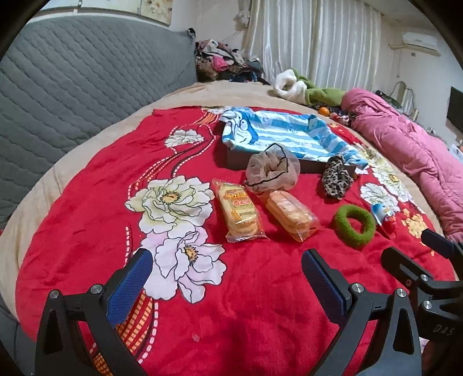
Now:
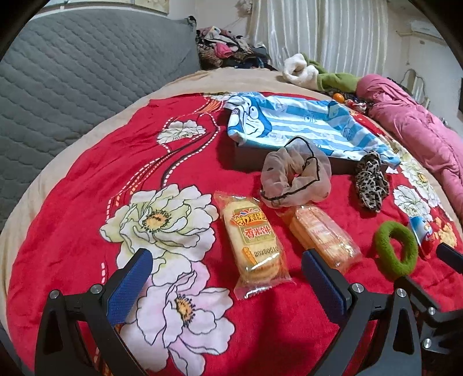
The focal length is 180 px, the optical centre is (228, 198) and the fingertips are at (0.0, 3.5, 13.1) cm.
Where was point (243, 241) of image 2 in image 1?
[232, 207]
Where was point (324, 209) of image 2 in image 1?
[293, 195]
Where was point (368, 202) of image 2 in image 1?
[330, 191]
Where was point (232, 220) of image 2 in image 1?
[224, 196]
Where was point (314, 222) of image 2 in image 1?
[282, 200]
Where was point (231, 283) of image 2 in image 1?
[223, 237]
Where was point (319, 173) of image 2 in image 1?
[288, 168]
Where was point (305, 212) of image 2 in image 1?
[276, 194]
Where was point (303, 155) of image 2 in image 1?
[278, 157]
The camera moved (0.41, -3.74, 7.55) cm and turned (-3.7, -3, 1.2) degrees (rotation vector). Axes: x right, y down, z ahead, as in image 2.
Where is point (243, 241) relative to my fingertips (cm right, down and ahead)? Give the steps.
Match in image 1: (232, 207)
Lens distortion: small
Without the rotation = (232, 207) rotated by (3.7, 3, -1.2) degrees = (242, 195)
Disparity in y = 195 − 241 = -46 px
Pixels from centre = 195 − 198 = -3 px
Depth = (focal length × move down − pixels from centre × move ahead) ÷ disparity = (180 × (-3.74) − (-3) × 7.55) ÷ (-46) = (-673.2 − (-22.65)) ÷ (-46) = -650.55 ÷ (-46) = 14.1 cm
Right of the camera = (x − centre x) × depth ÷ focal length = (243 − 228) × 14.1 ÷ 180 = 1.2 cm
Down from the camera = (y − centre y) × depth ÷ focal length = (241 − 198) × 14.1 ÷ 180 = 3.4 cm
Offset = (right, down, depth) − fingertips = (1.2, 3.4, 14.1) − (0.0, 3.5, 13.1) = (1.2, -0.1, 1.0) cm
If I closed now, would that point be between the fingertips? maybe
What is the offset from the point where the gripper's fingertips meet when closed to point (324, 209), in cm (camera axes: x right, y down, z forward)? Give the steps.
Match in image 1: (293, 195)
Lens distortion: noticeable, but triangulation still works here
Without the rotation = (293, 195) rotated by (3.7, 3, -1.2) degrees = (304, 182)
Disparity in y = 182 − 209 = -27 px
Pixels from centre = 182 − 198 = -16 px
Depth = (focal length × move down − pixels from centre × move ahead) ÷ disparity = (180 × (-3.74) − (-16) × 7.55) ÷ (-27) = (-673.2 − (-120.8)) ÷ (-27) = -552.4 ÷ (-27) = 20.5 cm
Right of the camera ≈ 12.2 cm
Down from the camera ≈ 1.5 cm
Offset = (right, down, depth) − fingertips = (12.2, 1.5, 20.5) − (0.0, 3.5, 13.1) = (12.2, -2.0, 7.4) cm
If I closed now, would that point be between the fingertips? no
